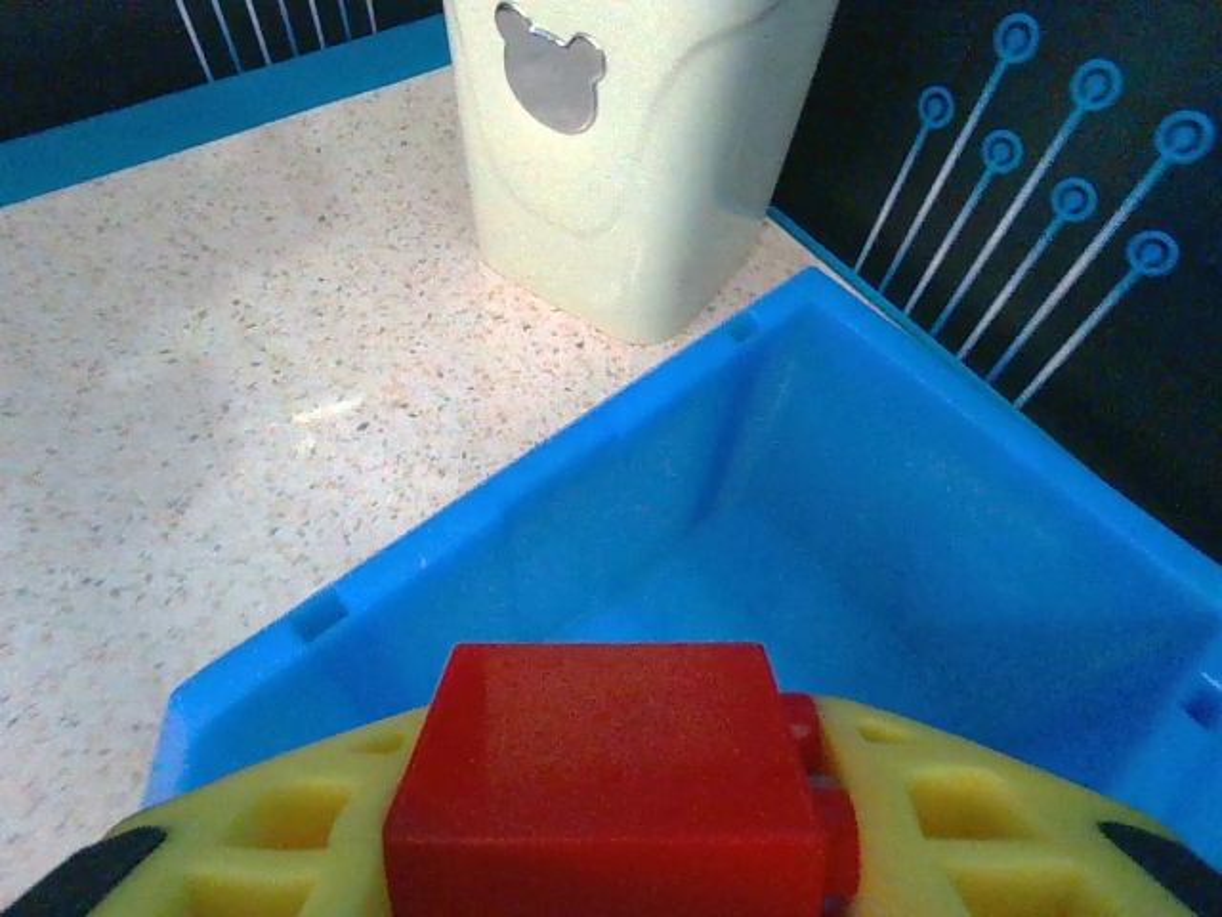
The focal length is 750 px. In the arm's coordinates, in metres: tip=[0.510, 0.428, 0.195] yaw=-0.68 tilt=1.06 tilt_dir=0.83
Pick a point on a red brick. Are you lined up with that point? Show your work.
Red brick: pixel (592, 765)
Spot straight below the gripper: (624, 743)
Error right in the picture ≈ -0.005 m
Error up in the picture ≈ -0.008 m
Picture right, in the arm's axes = (cos(yaw), sin(yaw)) = (cos(-0.68), sin(-0.68)) = (0.778, -0.629)
Picture up, in the arm's axes = (-sin(yaw), cos(yaw)) = (0.629, 0.778)
Move = error right × picture right + error up × picture up = -0.005 × (0.778, -0.629) + (-0.008) × (0.629, 0.778) = (-0.009, -0.003) m
New position = tip + move = (0.510, 0.428) + (-0.009, -0.003) = (0.501, 0.425) m
Length of the move = √((-0.009)² + (-0.003)²) = 0.009 m
Lined up (within 0.02 m)? 0.009 < 0.02, so yes
